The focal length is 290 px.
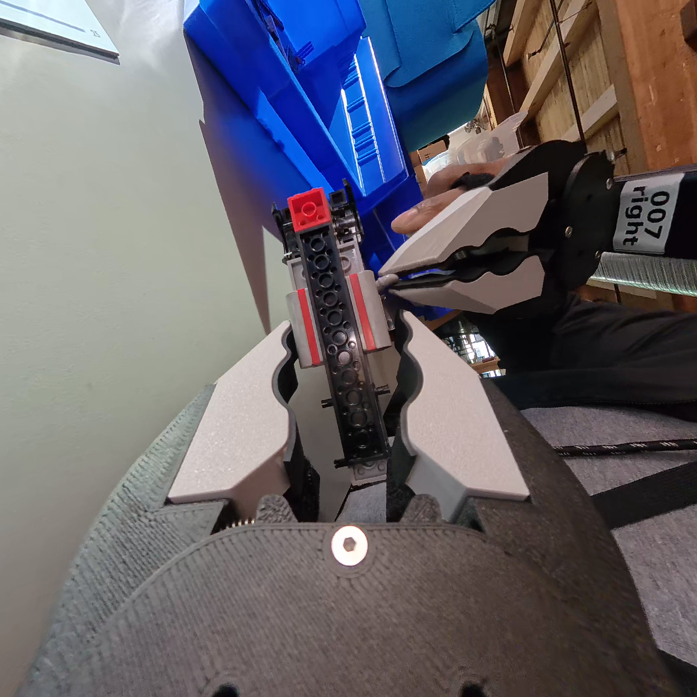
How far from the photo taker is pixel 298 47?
0.419 metres

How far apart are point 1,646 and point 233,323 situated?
132 millimetres

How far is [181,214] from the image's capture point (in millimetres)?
158

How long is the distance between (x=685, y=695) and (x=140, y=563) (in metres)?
0.188

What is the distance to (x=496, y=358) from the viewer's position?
16.142 ft

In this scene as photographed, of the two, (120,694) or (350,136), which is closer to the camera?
(120,694)

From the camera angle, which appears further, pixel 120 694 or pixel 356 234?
pixel 356 234

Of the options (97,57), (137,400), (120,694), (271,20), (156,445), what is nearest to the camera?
(120,694)

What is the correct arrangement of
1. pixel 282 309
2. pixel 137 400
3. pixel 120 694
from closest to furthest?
pixel 120 694, pixel 137 400, pixel 282 309

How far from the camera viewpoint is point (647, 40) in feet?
8.251

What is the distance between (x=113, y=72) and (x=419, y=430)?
0.216 metres

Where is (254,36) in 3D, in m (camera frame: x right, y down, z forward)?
(-0.064, -0.212, 0.199)

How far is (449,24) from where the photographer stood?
1.479 feet

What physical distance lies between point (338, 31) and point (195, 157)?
41.1 cm

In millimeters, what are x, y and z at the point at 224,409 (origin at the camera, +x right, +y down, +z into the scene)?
(-35, 17, 82)

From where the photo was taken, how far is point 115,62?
14.6cm

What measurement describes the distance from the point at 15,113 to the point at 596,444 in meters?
0.354

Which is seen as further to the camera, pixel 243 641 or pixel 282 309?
pixel 282 309

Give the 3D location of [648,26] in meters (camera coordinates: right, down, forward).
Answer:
(2.561, -2.745, 2.491)

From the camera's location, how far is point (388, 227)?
1.864ft

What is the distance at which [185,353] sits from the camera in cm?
13.7

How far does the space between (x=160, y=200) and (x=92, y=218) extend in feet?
0.130

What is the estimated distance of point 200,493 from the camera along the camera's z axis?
0.062m
